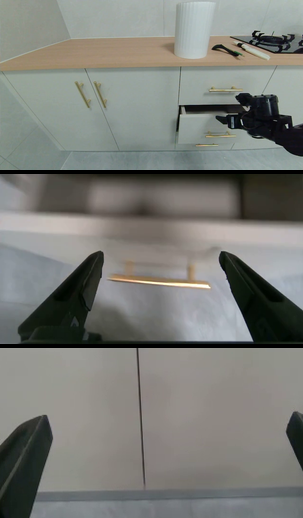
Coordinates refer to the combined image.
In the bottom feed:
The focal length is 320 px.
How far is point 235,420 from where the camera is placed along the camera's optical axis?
0.663m

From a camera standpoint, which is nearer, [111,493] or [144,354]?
[144,354]

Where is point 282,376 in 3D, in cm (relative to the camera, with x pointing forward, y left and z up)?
(58.8, -24.0, 10.2)

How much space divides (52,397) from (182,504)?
17.31 inches

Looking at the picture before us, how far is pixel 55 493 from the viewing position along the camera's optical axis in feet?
2.775

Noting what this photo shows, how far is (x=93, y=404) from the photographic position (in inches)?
25.55

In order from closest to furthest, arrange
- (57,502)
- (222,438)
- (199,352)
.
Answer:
(199,352)
(222,438)
(57,502)

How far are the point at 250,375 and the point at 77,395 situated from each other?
33.2 centimetres

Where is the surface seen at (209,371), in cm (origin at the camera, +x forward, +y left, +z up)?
(58.9, -10.7, 11.3)

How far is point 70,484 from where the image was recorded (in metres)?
0.837

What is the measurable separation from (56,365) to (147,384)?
170 millimetres

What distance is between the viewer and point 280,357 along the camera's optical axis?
56.2 centimetres

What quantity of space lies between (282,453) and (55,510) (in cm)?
58.4

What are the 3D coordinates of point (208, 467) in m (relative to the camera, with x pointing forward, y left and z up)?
(0.769, -0.135, -0.082)

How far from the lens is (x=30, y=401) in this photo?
2.114 ft

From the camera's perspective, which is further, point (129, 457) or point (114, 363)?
point (129, 457)

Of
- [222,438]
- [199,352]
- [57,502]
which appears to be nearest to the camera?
[199,352]

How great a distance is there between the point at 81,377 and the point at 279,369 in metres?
0.362

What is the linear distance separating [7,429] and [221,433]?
0.461 m

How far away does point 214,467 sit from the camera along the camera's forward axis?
2.519ft

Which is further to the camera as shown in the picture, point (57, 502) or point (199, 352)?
point (57, 502)

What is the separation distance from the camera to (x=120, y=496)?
2.796ft

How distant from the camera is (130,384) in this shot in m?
0.615
